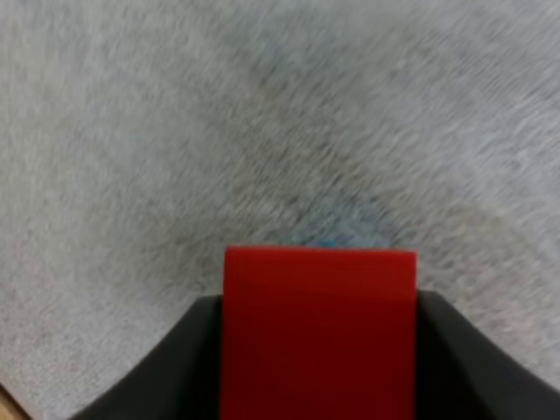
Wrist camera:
Q1. If I'm looking through this camera, how far away is the red cube at (318, 332)?
A1. Approx. 11.2 cm

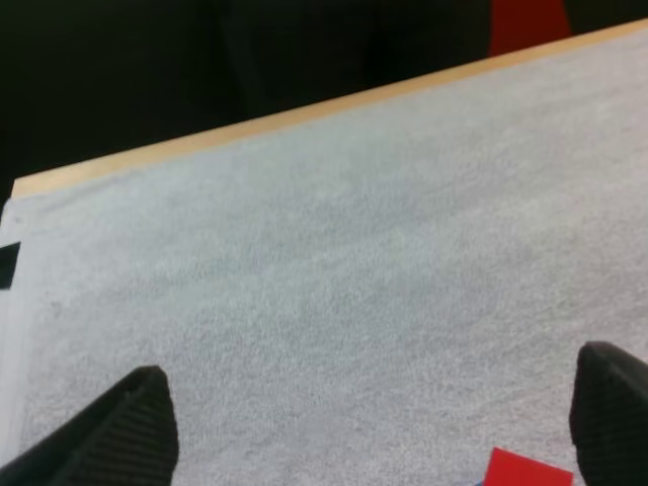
Q2. If I'm looking through this camera, how far away is the surface at (447, 208)?
A2. Approx. 56.4 cm

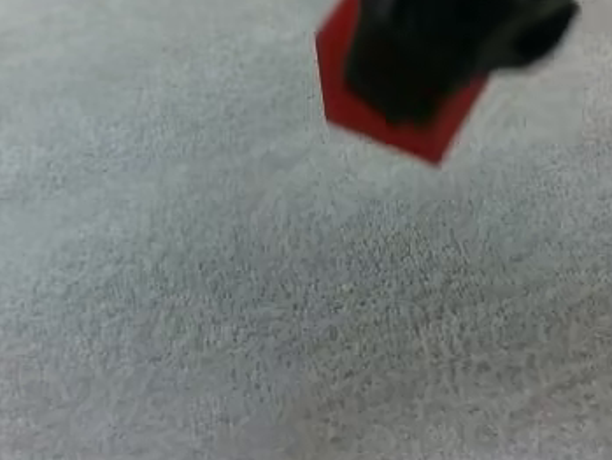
Q3. If I'm looking through this camera, how far away is the surface at (460, 179)?
A3. Approx. 46.8 cm

